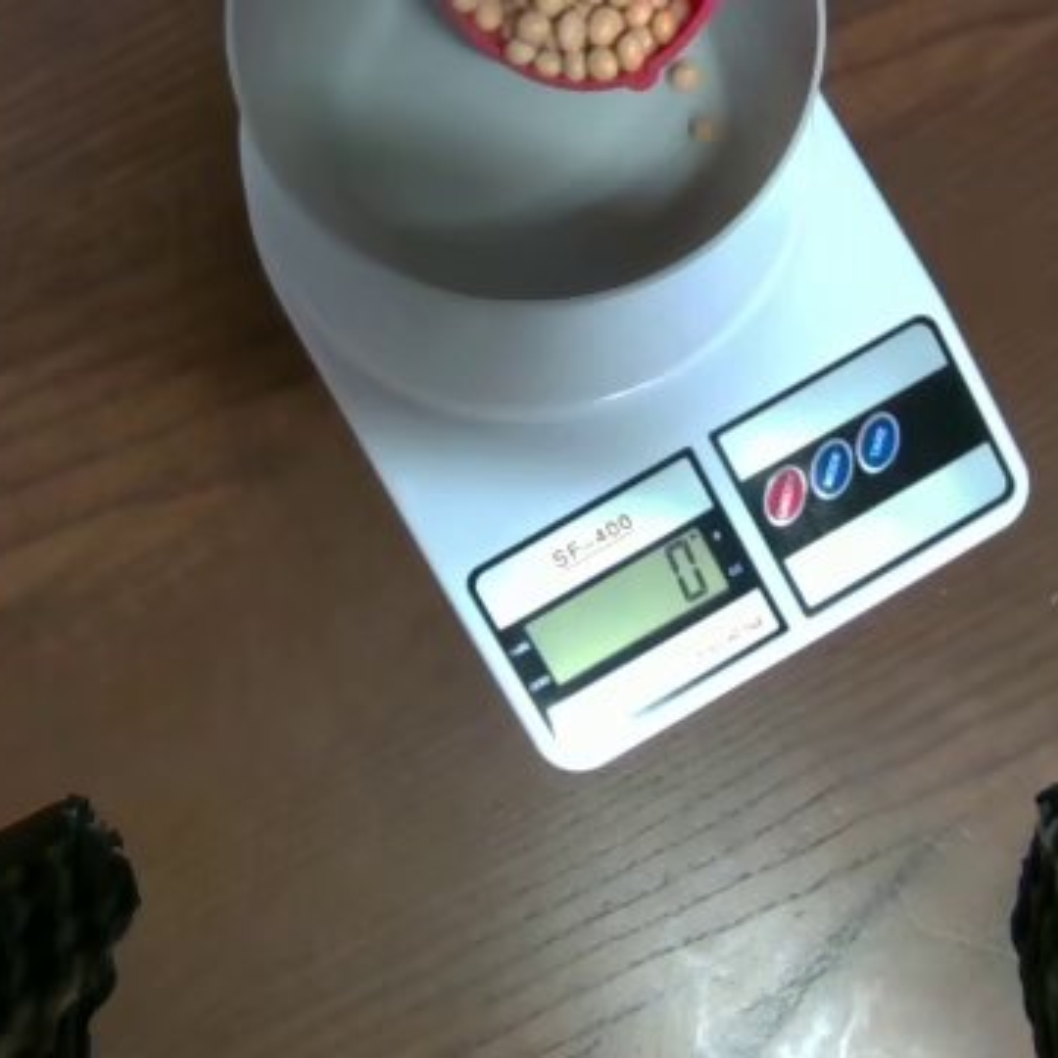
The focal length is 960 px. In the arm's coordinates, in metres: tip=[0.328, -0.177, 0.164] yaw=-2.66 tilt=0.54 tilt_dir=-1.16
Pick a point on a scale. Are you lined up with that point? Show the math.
Scale: at (789, 559)
Going straight down, the gripper lands at: (546, 709)
Error right in the picture ≈ 0.064 m
Error up in the picture ≈ 0.039 m
Picture right, in the arm's axes = (cos(yaw), sin(yaw)) = (cos(-2.66), sin(-2.66)) = (-0.886, -0.463)
Picture up, in the arm's axes = (-sin(yaw), cos(yaw)) = (0.463, -0.886)
Move = error right * picture right + error up * picture up = 0.064 * (-0.886, -0.463) + 0.039 * (0.463, -0.886) = (-0.039, -0.064) m
Goal = tip + move = (0.328, -0.177) + (-0.039, -0.064) = (0.289, -0.241) m
Distance to move = sqrt((-0.039)^2 + (-0.064)^2) = 0.075 m
Lined up (within 0.02 m)? 0.075 >= 0.02, so no
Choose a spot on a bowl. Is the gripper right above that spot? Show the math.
Bowl: at (509, 239)
Going straight down, the gripper lands at: (546, 709)
Error right in the picture ≈ -0.010 m
Error up in the picture ≈ 0.113 m
Picture right, in the arm's axes = (cos(yaw), sin(yaw)) = (cos(-2.66), sin(-2.66)) = (-0.886, -0.463)
Picture up, in the arm's axes = (-sin(yaw), cos(yaw)) = (0.463, -0.886)
Move = error right * picture right + error up * picture up = -0.010 * (-0.886, -0.463) + 0.113 * (0.463, -0.886) = (0.061, -0.095) m
Goal = tip + move = (0.328, -0.177) + (0.061, -0.095) = (0.389, -0.272) m
Distance to move = sqrt(0.061^2 + (-0.095)^2) = 0.113 m
Lined up (within 0.02 m)? 0.113 >= 0.02, so no
